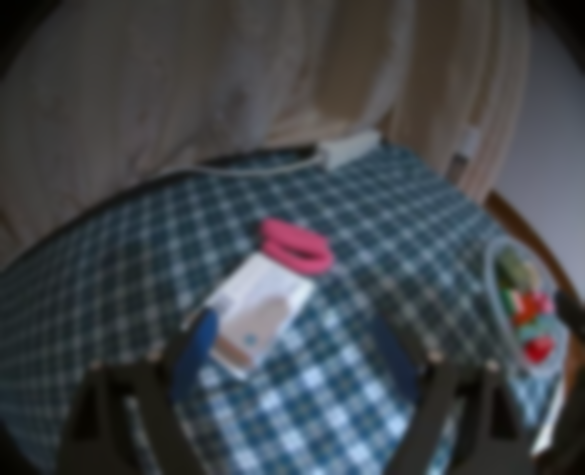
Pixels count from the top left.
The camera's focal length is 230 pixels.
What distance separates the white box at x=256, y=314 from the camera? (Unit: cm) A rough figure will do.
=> ~17 centimeters.
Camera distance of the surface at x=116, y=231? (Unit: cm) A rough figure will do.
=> ~25 centimeters.
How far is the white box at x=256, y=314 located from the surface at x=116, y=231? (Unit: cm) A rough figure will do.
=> ~25 centimeters.
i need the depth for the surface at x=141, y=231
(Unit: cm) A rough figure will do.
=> ~25 centimeters.
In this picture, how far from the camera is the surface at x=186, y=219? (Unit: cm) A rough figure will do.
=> ~27 centimeters.
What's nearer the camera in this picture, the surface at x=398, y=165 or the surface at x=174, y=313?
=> The surface at x=174, y=313.
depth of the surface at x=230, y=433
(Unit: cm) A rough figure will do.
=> ~12 centimeters.
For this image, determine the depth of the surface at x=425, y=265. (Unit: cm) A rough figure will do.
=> ~23 centimeters.
